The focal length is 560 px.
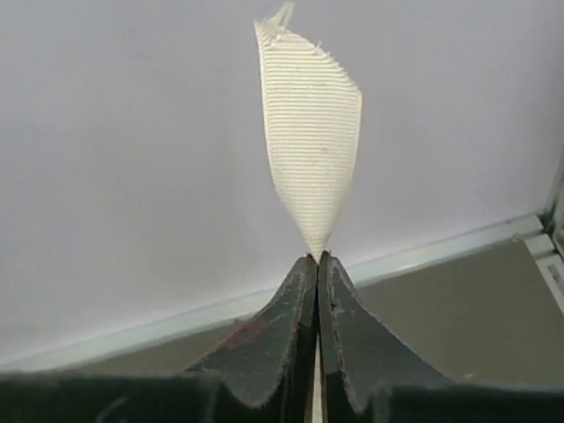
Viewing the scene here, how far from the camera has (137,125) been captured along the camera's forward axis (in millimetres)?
438

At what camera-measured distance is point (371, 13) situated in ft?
1.280

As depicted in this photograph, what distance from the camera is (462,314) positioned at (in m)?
0.599

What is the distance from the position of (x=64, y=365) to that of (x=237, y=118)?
395 mm

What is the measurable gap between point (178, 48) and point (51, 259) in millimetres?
268

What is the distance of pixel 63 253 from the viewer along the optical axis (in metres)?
0.547

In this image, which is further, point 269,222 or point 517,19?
point 269,222

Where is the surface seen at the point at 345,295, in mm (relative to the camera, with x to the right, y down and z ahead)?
(13, 17, 110)

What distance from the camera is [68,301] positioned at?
614 mm

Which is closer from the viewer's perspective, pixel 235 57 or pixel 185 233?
pixel 235 57

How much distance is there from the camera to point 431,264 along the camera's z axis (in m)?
0.640

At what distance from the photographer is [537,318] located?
57.8cm

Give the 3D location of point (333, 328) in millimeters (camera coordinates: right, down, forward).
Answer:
(9, 20, 93)

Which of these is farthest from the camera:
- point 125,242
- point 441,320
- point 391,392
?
point 441,320

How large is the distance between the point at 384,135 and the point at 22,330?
0.449 m

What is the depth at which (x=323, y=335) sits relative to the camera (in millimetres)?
96

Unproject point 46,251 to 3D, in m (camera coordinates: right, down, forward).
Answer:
(-0.219, 0.037, 0.540)

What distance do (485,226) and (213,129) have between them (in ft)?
1.202

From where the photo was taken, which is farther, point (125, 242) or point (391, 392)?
point (125, 242)

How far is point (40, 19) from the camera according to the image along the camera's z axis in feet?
1.169

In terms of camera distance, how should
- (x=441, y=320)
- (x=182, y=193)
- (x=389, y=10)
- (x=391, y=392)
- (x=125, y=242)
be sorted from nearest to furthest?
(x=391, y=392) → (x=389, y=10) → (x=182, y=193) → (x=125, y=242) → (x=441, y=320)

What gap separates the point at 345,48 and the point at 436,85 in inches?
3.77
